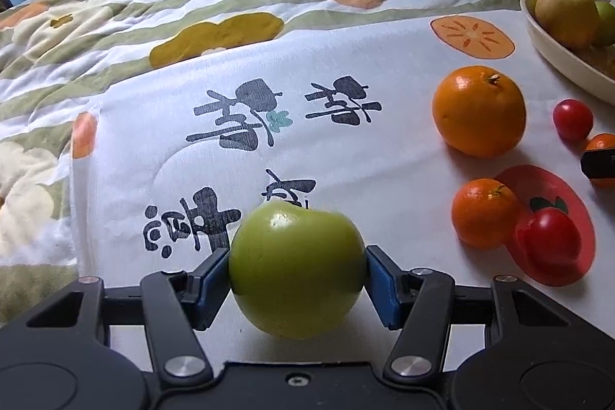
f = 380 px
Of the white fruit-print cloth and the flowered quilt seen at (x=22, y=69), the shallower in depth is the white fruit-print cloth.
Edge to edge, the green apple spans 4.9 centimeters.
